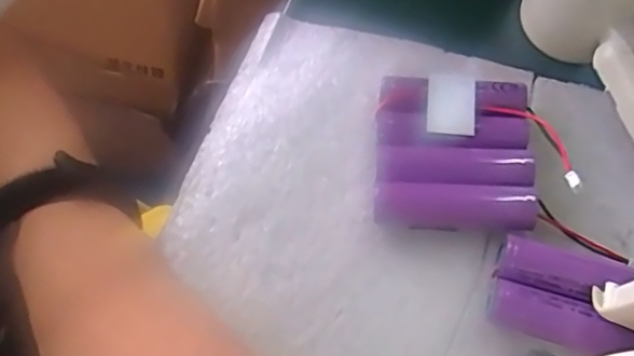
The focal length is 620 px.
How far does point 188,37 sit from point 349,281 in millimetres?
614

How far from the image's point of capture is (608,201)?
0.902 feet

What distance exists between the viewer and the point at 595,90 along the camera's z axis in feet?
0.979

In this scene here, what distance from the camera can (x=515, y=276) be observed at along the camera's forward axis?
0.801 feet

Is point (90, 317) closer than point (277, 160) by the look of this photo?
Yes

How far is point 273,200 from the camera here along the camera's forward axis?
0.912ft

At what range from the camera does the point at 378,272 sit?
0.858ft

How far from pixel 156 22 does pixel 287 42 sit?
1.724 feet

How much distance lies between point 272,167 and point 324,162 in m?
0.024

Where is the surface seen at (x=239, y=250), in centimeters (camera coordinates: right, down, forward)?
(-3.3, 3.1, 26.4)

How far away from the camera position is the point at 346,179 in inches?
11.07

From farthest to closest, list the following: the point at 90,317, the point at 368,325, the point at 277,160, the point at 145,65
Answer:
1. the point at 145,65
2. the point at 277,160
3. the point at 368,325
4. the point at 90,317

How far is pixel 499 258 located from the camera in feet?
0.817

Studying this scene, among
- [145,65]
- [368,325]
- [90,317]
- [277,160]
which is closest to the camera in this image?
[90,317]

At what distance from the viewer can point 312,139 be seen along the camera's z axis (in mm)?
293

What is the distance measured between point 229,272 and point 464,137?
11.6cm

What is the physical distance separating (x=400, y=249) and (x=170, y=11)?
61.7 cm

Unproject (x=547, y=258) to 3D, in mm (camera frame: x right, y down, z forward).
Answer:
(90, 31, 242)

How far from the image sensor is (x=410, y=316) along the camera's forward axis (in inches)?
9.92

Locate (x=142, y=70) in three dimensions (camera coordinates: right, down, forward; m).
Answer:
(-0.233, -0.143, 0.829)

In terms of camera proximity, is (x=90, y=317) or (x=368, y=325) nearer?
(x=90, y=317)

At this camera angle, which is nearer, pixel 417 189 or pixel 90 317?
pixel 90 317

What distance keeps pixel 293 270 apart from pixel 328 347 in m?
0.035
